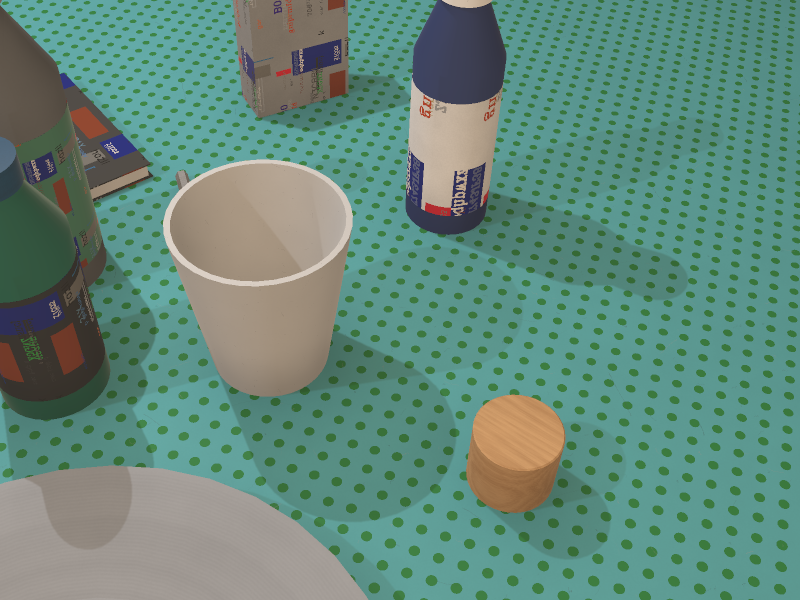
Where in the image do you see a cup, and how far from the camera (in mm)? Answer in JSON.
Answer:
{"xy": [262, 243], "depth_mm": 498}

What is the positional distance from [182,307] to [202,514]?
142 millimetres

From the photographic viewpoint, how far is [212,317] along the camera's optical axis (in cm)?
44.1

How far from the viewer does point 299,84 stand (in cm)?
64.5

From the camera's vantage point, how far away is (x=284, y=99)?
2.124 feet

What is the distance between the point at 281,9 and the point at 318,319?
24.2cm

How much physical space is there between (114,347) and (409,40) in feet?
1.130

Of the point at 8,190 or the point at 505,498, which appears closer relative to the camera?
the point at 8,190

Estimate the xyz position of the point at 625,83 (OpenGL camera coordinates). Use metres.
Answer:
(0.162, 0.156, -0.692)

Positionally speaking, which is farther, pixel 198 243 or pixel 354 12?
pixel 354 12

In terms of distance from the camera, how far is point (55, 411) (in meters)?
0.471

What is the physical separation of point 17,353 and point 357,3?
43.2 centimetres

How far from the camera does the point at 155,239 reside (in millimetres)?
565

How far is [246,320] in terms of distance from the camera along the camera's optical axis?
433 millimetres

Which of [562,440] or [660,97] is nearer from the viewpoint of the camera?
[562,440]

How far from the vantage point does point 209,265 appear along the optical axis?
0.485 metres

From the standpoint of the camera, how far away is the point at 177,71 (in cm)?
68.3

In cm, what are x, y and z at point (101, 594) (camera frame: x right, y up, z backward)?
(-12.7, -12.5, -40.9)
